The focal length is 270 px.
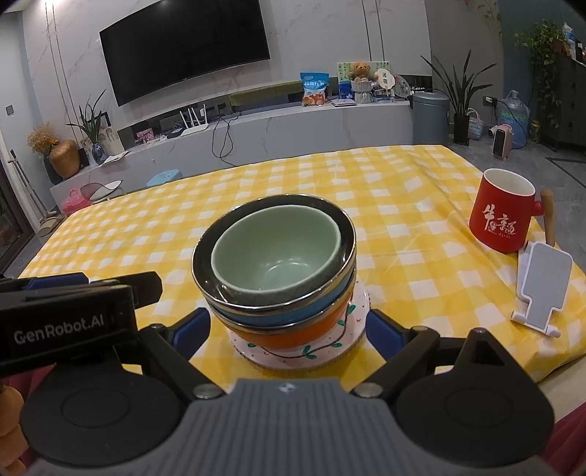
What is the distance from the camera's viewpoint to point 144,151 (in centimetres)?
168.6

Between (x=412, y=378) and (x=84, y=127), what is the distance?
8.255ft

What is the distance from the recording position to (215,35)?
1.351 meters

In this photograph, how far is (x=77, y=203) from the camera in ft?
4.978

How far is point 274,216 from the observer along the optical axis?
0.764 ft

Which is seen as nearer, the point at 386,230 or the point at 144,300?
the point at 144,300

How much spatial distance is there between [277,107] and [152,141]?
0.965m

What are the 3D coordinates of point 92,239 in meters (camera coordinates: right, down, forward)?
(-0.450, -0.014, 0.512)

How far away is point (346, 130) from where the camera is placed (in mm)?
1641

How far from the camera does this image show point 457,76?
1.466 metres

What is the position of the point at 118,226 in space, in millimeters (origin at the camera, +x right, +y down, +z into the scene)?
(-387, -44, 534)

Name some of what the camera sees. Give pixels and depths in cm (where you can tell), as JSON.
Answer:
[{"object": "red mug", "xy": [501, 209], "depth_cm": 25.7}, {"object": "steel bowl", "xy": [204, 263], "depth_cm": 19.8}, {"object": "pale green bowl", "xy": [274, 252], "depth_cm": 23.4}, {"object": "orange bowl", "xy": [293, 335], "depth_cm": 18.0}, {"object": "blue bowl", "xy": [256, 318], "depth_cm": 16.8}, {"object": "white phone stand", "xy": [542, 290]}]

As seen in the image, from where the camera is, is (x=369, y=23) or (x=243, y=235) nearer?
(x=243, y=235)

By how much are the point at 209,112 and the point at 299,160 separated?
148.9 centimetres

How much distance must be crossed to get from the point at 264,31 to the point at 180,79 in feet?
2.156

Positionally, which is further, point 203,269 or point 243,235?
point 243,235

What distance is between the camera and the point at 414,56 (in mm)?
1472

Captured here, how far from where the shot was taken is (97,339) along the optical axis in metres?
0.077
